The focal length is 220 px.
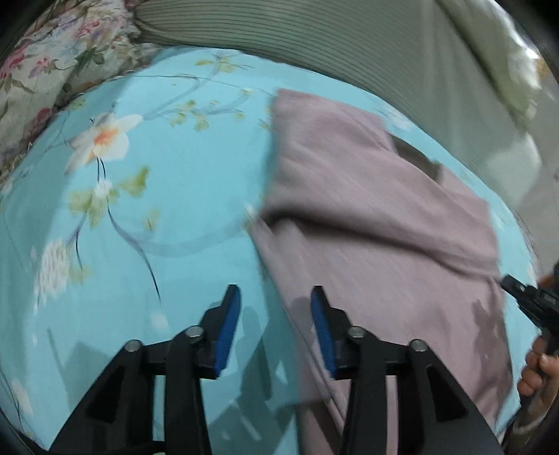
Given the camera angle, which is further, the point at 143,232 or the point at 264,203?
the point at 264,203

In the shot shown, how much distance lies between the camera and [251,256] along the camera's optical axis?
0.601ft

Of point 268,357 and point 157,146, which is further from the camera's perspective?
point 157,146

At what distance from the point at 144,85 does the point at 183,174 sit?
0.248 meters

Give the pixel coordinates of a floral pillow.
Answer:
[45,70]

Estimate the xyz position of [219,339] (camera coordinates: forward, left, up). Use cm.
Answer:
(7.3, 2.1, -3.9)

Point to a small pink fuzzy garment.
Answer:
(377, 210)

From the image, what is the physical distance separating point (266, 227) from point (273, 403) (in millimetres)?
147

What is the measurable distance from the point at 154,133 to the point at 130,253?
159 millimetres

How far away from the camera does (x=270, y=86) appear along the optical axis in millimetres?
314

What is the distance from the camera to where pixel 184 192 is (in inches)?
7.62

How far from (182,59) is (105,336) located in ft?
1.604

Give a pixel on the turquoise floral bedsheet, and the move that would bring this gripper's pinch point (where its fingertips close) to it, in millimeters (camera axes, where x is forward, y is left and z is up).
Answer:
(157, 196), offset (53, 112, 70)

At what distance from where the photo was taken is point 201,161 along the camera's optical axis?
8.48 inches

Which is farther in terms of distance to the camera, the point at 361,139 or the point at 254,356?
the point at 361,139

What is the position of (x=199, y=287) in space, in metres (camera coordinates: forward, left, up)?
(0.158, 0.059, -0.041)

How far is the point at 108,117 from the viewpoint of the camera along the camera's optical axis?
213 millimetres

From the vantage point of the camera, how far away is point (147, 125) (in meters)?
0.222

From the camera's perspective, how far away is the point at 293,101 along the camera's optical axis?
0.261 meters

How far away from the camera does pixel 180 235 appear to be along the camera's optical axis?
173 millimetres
